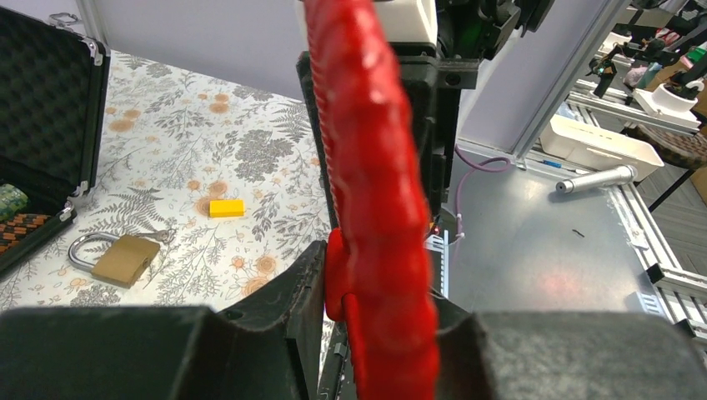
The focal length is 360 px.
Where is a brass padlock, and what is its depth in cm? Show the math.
Location: (118, 268)
Opposite edges: (72, 242), (147, 267)
Size in pixels = √((147 - 72)² + (267 - 242)²) = 79 px
Physical size ≈ 10.6 cm
Depth = focal length × physical size / size in pixels = 360 × 10.6 / 79 = 48.3 cm
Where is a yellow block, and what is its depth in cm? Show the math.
Location: (224, 208)
Opposite edges: (209, 208), (244, 208)
Size in pixels = 244 - 209 = 35 px
Physical size ≈ 5.2 cm
Depth = focal length × physical size / size in pixels = 360 × 5.2 / 35 = 53.5 cm
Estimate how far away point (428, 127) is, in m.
0.161
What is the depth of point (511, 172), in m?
0.788
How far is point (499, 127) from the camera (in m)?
0.813
